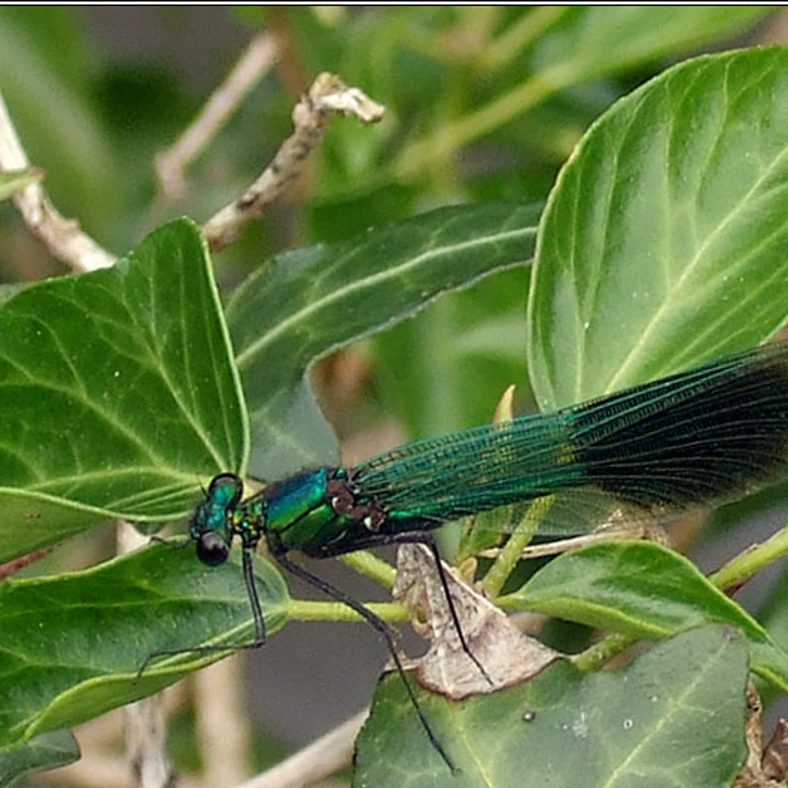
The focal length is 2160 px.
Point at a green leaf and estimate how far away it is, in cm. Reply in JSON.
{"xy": [566, 745], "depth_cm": 9.9}
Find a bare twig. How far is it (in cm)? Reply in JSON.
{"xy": [292, 154], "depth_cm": 11.6}
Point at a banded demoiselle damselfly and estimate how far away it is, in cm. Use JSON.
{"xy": [590, 452], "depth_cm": 12.3}
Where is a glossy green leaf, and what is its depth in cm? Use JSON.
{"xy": [705, 215], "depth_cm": 11.0}
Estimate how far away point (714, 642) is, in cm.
9.7
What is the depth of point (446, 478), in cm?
12.7
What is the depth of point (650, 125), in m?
0.11
